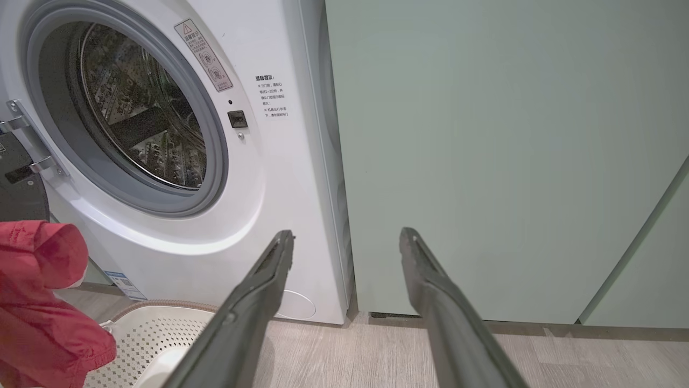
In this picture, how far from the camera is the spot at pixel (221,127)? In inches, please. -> about 14.6 in
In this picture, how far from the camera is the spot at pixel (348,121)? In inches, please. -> about 12.6 in
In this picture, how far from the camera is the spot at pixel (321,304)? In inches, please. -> about 21.8 in
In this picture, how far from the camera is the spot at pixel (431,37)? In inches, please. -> about 10.2 in
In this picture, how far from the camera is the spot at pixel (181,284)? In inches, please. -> about 23.7 in
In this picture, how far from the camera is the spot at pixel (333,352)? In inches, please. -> about 22.4 in
